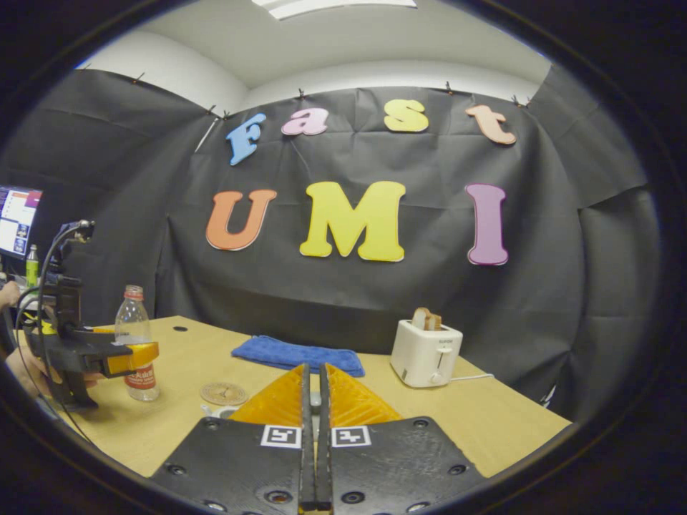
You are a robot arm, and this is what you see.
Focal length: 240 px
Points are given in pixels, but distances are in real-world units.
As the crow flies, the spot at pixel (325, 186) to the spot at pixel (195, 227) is 0.62 m.
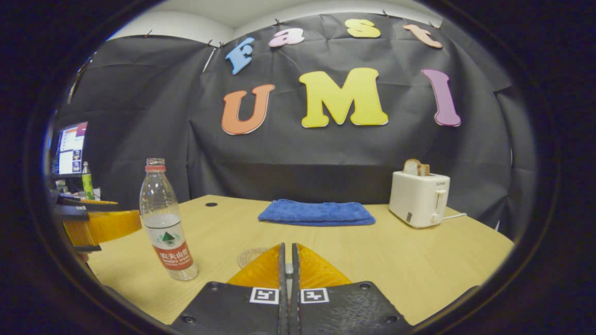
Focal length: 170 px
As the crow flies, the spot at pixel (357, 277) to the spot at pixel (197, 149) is 1.02 m.
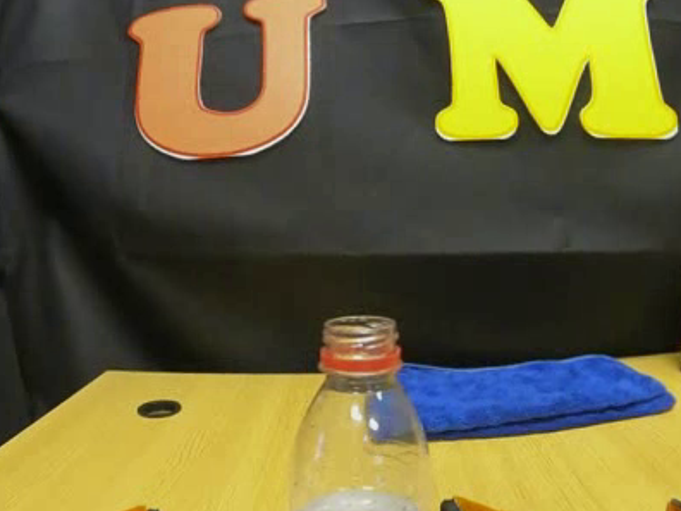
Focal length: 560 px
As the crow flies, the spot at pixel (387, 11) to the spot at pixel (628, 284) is 0.53 m.
